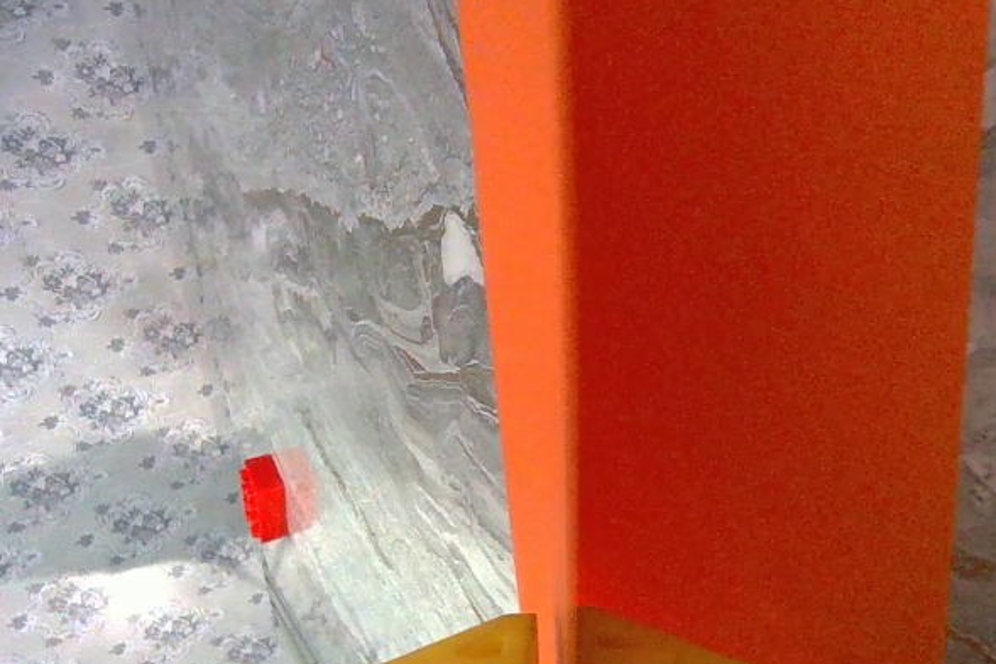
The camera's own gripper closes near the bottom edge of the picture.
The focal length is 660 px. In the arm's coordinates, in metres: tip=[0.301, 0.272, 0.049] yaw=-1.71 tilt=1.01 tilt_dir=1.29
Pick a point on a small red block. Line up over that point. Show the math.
Small red block: at (264, 499)
Where the gripper would land: (673, 586)
Gap right in the picture ≈ -0.387 m
Gap up in the picture ≈ -0.148 m (as if seen from straight overhead; perspective puts the point's pixel above the landing spot)
Picture right, in the arm's axes = (cos(yaw), sin(yaw)) = (cos(-1.71), sin(-1.71)) = (-0.139, -0.990)
Picture up, in the arm's axes = (-sin(yaw), cos(yaw)) = (0.990, -0.139)
Move = gap right · picture right + gap up · picture up = -0.387 · (-0.139, -0.990) + (-0.148) · (0.990, -0.139) = (-0.093, 0.404) m
Goal = tip + move = (0.301, 0.272) + (-0.093, 0.404) = (0.208, 0.676) m
Distance to move = √((-0.093)² + 0.404²) = 0.415 m
Lined up before the move (within 0.02 m)? 0.415 ≥ 0.02, so no
